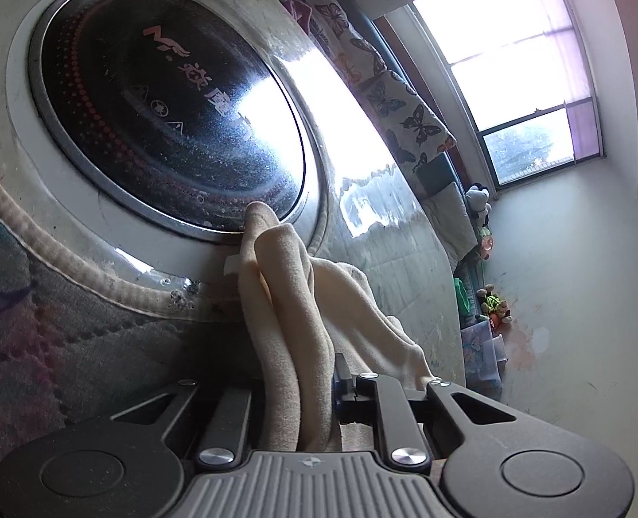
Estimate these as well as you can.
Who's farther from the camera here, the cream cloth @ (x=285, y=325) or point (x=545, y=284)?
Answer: Point (x=545, y=284)
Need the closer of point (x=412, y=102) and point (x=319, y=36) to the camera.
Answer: Point (x=319, y=36)
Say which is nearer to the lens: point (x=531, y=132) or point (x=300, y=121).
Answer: Point (x=300, y=121)
